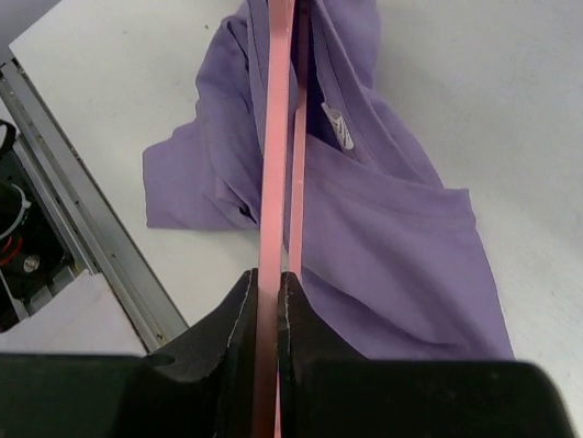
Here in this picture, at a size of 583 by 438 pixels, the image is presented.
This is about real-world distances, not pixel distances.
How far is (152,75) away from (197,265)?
0.253m

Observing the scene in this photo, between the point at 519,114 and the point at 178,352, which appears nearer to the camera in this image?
the point at 178,352

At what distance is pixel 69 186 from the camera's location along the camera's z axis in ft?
1.577

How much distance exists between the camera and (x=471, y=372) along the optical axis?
3.4cm

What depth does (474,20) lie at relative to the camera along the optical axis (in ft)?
1.323

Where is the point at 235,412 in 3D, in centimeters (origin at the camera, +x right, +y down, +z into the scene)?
(-1.2, 4.1, 8.9)

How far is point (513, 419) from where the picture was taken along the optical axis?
0.032m

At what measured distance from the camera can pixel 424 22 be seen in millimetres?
419

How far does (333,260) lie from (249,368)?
0.641ft

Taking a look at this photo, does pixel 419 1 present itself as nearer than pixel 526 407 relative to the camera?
No

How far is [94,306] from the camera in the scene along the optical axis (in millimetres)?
396

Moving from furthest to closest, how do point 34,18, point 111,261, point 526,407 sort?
1. point 34,18
2. point 111,261
3. point 526,407

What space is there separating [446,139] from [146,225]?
28.6 centimetres

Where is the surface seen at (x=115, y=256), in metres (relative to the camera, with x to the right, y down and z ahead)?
(-0.172, 0.037, 0.418)

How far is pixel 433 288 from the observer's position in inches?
11.08

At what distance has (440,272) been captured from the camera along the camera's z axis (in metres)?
0.283

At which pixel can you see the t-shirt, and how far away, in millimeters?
[388,228], 296 millimeters

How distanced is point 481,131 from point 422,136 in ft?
0.155
